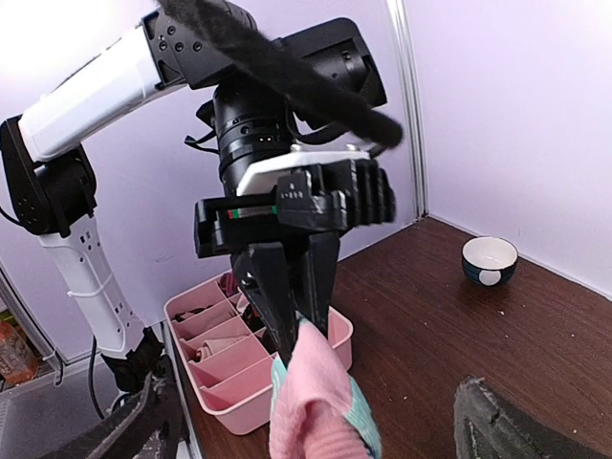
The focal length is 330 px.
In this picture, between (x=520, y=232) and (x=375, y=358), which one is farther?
(x=520, y=232)

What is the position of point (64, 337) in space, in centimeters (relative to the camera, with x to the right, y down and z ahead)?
(-54.1, 24.0, 54.2)

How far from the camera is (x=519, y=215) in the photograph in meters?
0.605

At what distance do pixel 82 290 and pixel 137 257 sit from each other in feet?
0.917

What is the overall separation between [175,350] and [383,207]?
594mm

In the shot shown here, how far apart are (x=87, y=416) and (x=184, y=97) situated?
62.1 centimetres

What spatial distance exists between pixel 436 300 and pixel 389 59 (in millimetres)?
566

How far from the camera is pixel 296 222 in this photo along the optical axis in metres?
0.123

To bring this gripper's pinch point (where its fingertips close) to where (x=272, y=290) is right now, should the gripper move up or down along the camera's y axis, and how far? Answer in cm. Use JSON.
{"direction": "up", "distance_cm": 2.1}

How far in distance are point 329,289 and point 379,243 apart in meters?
0.612

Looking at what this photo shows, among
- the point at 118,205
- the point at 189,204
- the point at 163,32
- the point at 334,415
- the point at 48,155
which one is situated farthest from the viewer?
the point at 189,204

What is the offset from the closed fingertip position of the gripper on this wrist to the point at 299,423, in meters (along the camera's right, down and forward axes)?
(-0.007, 0.037, 0.041)

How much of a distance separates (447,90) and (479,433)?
29.41 inches

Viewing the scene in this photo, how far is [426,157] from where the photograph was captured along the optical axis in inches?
31.87

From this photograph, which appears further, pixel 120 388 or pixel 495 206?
pixel 495 206

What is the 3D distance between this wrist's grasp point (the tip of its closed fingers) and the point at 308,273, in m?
0.095

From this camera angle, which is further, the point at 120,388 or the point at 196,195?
the point at 196,195

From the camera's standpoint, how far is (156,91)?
204 millimetres

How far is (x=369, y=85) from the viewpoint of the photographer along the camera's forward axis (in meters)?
0.192

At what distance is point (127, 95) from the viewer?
0.672ft

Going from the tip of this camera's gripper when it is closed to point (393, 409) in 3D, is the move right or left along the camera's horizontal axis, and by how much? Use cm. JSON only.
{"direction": "right", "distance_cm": 11.2}

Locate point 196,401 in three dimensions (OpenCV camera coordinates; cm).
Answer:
(-18.6, 28.2, 45.4)

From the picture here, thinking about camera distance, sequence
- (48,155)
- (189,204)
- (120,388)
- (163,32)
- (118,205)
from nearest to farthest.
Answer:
(163,32) → (48,155) → (120,388) → (118,205) → (189,204)

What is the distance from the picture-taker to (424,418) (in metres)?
0.365

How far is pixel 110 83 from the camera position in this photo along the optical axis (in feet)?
0.658

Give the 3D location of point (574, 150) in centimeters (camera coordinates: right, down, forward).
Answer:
(47.9, -14.0, 44.3)

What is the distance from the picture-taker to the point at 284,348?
0.595 feet
